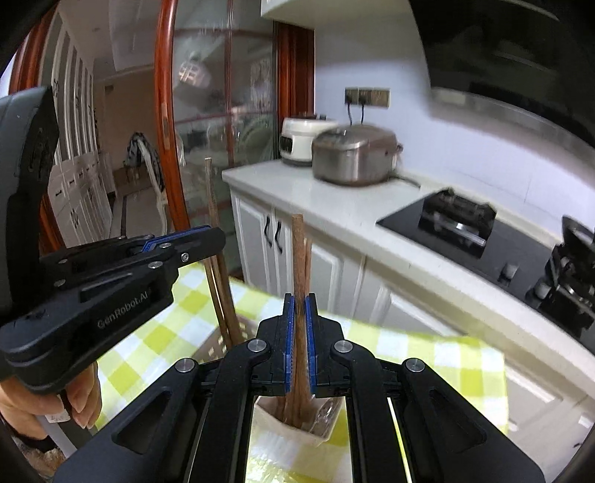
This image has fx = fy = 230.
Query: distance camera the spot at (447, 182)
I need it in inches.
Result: About 30.8in.
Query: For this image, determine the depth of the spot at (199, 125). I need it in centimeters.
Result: About 94.7cm.
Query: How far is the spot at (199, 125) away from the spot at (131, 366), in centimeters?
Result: About 106.7cm.
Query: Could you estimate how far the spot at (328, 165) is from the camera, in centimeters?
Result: About 76.5cm.
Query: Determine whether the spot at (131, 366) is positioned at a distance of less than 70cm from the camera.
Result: Yes.
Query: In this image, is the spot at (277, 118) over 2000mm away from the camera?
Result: No.
